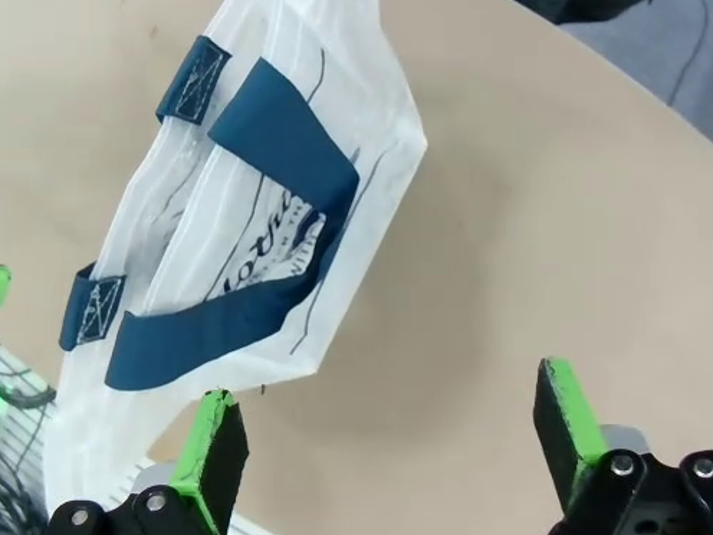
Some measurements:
Query: Along the viewing direction, how far away is the spot at [265, 443]? Tell me briefly.
Result: Depth: 0.523 metres.
Query: Along the viewing direction, how far away is the spot at [434, 82]? Tell me briefly.
Result: Depth: 0.464 metres.
Query: Along the viewing direction, how far away is the spot at [610, 343]? Tell me briefly.
Result: Depth: 0.461 metres.
Query: Along the viewing direction, how far away is the spot at [426, 318]? Tell me briefly.
Result: Depth: 0.486 metres.
Query: Along the viewing direction, how far away is the spot at [15, 255]? Tell me briefly.
Result: Depth: 0.555 metres.
Query: Along the viewing direction, how far away is the spot at [613, 266]? Tell me briefly.
Result: Depth: 0.455 metres.
Query: Depth reading at the spot at [621, 367]? Answer in a sentence.
Result: The camera is 0.461 metres from the spot at [621, 367].
Query: Judging from the image, how far is the spot at [434, 82] from the spot at [426, 318]? Tell me briefly.
Result: Looks like 0.220 metres.
